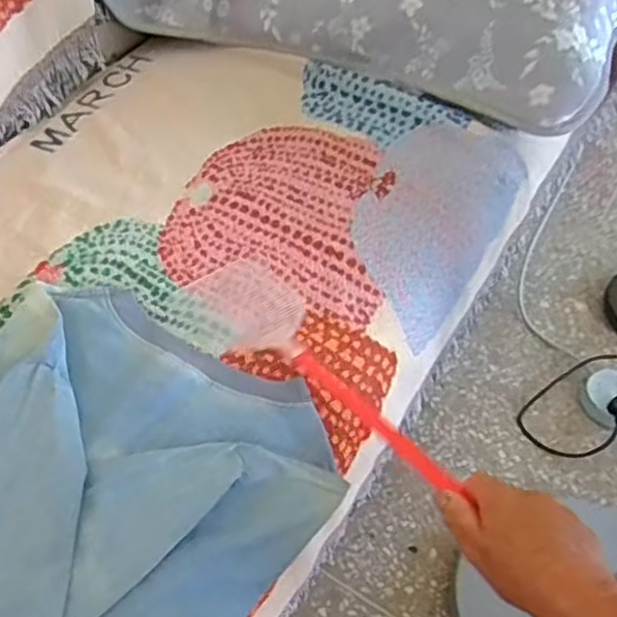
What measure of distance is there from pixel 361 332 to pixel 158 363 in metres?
0.199

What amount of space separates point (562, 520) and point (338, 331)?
10.50 inches

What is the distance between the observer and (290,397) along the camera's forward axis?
0.587m

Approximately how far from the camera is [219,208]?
29.51 inches

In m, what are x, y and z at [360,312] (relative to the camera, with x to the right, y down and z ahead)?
(0.045, 0.008, 0.679)

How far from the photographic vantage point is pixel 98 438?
1.755 feet

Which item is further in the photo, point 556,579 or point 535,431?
point 535,431

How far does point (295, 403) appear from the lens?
586 millimetres

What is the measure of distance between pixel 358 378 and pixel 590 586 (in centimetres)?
27.7

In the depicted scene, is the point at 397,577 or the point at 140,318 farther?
the point at 397,577

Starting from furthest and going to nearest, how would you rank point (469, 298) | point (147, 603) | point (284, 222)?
point (469, 298)
point (284, 222)
point (147, 603)

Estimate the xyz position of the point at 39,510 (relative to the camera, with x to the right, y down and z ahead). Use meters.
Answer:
(-0.204, 0.153, 0.471)

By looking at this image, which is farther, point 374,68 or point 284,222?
point 374,68

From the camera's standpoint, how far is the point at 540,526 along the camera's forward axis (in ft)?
1.479

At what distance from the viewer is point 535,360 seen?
1.238 m

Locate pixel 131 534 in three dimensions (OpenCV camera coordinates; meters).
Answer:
(-0.133, 0.171, 0.477)

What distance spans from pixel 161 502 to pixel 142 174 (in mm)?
427

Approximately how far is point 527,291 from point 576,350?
0.152m

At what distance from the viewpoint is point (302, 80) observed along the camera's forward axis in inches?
36.33

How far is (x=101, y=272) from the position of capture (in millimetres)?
669

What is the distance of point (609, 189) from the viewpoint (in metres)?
1.577

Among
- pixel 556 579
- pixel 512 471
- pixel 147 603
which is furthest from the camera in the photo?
pixel 512 471

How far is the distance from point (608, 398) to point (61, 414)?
0.913m
